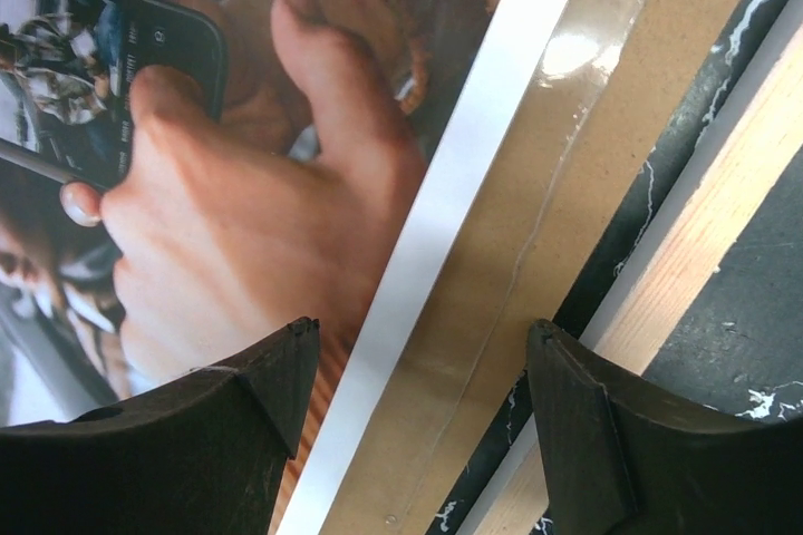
the brown board at (529, 256) offset left or right of the gripper - 3.3 centimetres right
sensor-to-brown board at (529, 256) distance - 14.4 centimetres
